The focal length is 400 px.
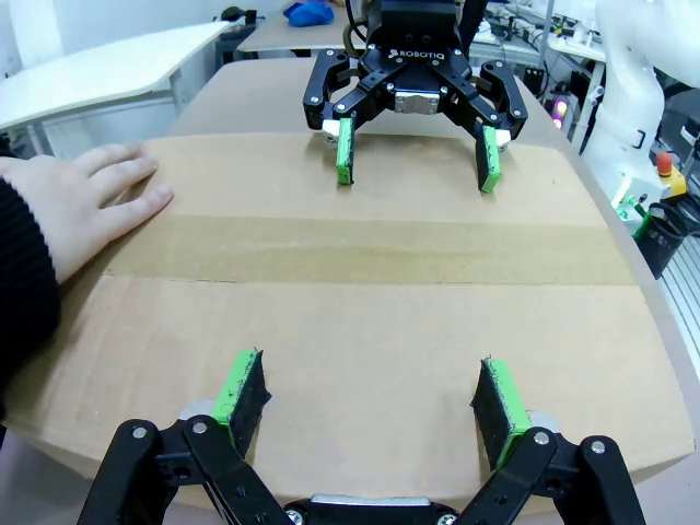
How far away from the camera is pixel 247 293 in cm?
17.6

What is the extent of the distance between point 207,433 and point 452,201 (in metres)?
0.20

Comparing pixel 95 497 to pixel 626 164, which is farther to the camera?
pixel 626 164

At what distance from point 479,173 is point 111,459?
251mm

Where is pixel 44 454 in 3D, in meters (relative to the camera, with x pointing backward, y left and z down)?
(-0.211, 0.231, 0.140)

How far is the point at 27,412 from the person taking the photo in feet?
0.42

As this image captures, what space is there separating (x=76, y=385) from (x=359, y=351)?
0.12 m

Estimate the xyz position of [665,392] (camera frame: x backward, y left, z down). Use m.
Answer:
(-0.134, -0.144, 0.056)

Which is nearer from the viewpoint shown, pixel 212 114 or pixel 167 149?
pixel 167 149

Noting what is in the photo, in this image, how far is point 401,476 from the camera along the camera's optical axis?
0.404 feet

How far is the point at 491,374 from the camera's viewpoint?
12.3cm

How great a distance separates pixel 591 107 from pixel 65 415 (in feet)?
6.10

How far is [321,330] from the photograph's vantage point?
0.16 meters

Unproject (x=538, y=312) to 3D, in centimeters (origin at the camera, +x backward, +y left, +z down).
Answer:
(-16.8, -8.6, 2.0)

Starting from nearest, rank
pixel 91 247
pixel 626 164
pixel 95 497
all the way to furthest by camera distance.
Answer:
pixel 95 497
pixel 91 247
pixel 626 164

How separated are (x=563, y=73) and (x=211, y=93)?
85.04 inches

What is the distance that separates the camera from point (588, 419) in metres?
0.13

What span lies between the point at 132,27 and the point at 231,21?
0.94 metres

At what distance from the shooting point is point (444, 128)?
50.4 cm

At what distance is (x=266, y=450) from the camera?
127 millimetres

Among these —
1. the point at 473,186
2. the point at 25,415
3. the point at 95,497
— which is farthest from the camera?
the point at 473,186

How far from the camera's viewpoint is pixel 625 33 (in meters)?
0.43

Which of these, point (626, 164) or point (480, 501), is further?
point (626, 164)
